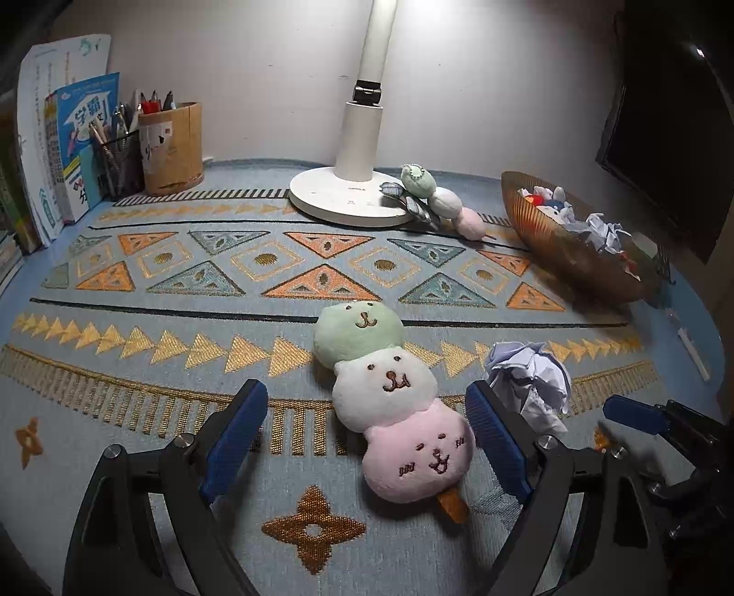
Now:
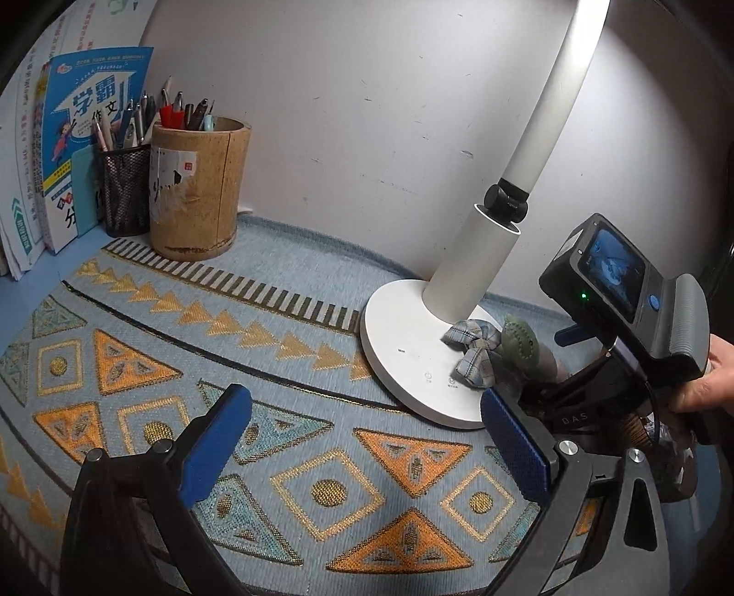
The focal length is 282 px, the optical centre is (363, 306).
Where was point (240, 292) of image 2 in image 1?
[211, 196]
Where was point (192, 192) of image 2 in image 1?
[173, 145]
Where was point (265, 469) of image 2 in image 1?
[227, 254]
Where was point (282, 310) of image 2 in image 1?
[239, 196]
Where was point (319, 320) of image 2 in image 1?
[263, 196]
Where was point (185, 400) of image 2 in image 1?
[180, 241]
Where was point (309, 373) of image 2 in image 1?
[256, 216]
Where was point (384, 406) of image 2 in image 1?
[305, 222]
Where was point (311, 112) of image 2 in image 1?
[237, 83]
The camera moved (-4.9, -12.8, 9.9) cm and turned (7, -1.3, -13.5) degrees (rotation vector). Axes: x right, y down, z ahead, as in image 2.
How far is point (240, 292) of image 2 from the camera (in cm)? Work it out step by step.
Same point in image 1: (211, 196)
Lens distortion: too large to triangulate
Estimated depth: about 21.4 cm
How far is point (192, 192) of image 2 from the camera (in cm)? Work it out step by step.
Same point in image 1: (173, 145)
Lens distortion: too large to triangulate
Estimated depth: about 18.0 cm
